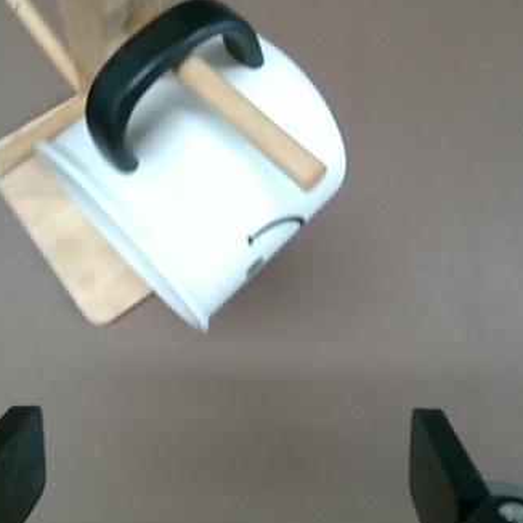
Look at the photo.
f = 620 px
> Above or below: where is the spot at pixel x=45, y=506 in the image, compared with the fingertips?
Below.
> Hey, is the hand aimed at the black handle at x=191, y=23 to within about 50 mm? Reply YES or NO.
NO.
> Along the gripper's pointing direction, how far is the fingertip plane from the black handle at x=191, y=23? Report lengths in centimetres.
About 2.9 cm.
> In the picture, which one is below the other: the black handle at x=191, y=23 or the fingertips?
The fingertips.
